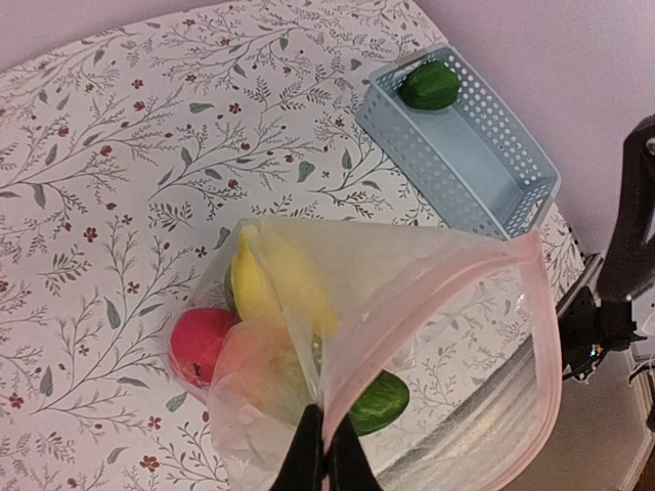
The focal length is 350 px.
camera-nearest of the spot at x=533, y=129 and the spot at x=261, y=33: the spot at x=261, y=33
true distance the spot at x=520, y=190 to the spot at x=139, y=178: 57 cm
distance from camera to the spot at x=139, y=178: 36 cm
the spot at x=617, y=174 camera depth: 49 cm
the spot at x=520, y=190 depth from viewpoint: 53 cm
the spot at x=550, y=222 distance from lens: 55 cm
distance camera to the spot at x=454, y=119: 53 cm
